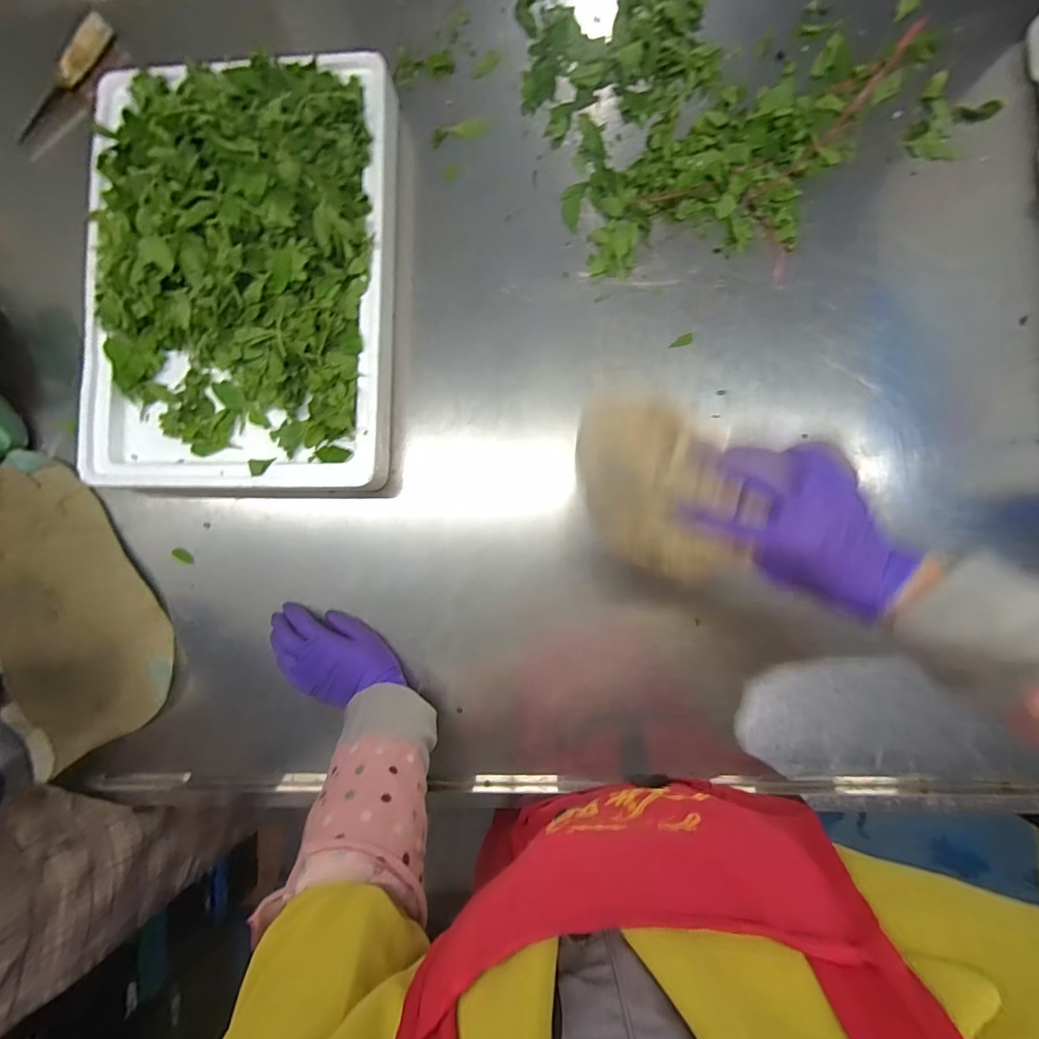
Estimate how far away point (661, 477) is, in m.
0.34
